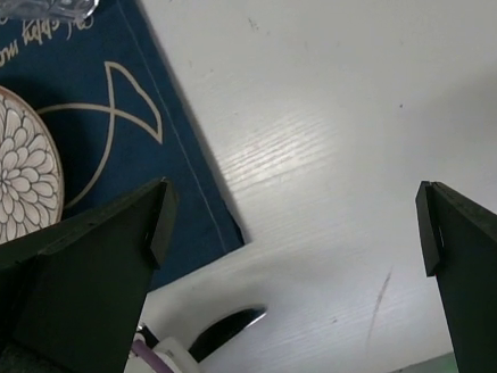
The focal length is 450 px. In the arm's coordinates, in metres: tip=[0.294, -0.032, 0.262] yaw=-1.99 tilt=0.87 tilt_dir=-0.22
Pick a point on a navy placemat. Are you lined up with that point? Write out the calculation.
Navy placemat: pixel (94, 79)
Spot straight below the gripper: (374, 148)
Offset right in the image ≈ -0.278 m
Offset up in the image ≈ 0.067 m
Image right, in the arm's axes = (cos(yaw), sin(yaw)) = (cos(-1.99), sin(-1.99)) = (-0.407, -0.913)
Image up, in the arm's axes = (-sin(yaw), cos(yaw)) = (0.913, -0.407)
Move = offset right × image right + offset up × image up = -0.278 × (-0.407, -0.913) + 0.067 × (0.913, -0.407) = (0.174, 0.227) m
New position = tip + move = (0.294, -0.032) + (0.174, 0.227) = (0.468, 0.195) m
Length of the move = √(0.174² + 0.227²) = 0.286 m
Lined up (within 0.02 m)? 0.286 ≥ 0.02, so no
